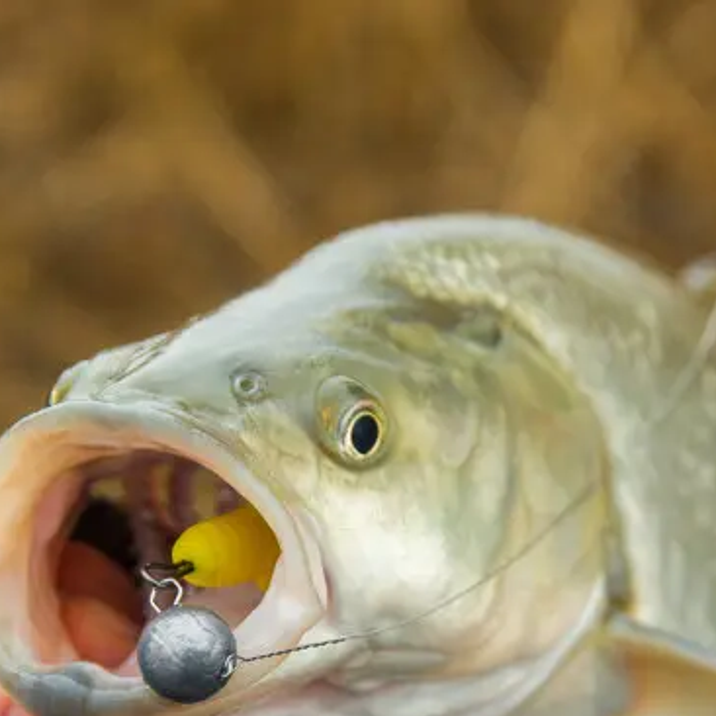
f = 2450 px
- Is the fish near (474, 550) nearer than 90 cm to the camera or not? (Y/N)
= Y
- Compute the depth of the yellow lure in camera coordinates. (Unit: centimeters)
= 58.3
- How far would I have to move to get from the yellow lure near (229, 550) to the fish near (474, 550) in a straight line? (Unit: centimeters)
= 9.5
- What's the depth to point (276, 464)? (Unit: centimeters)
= 58.8
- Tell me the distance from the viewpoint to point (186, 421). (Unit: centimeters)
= 56.9
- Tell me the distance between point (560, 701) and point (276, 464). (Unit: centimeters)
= 15.1
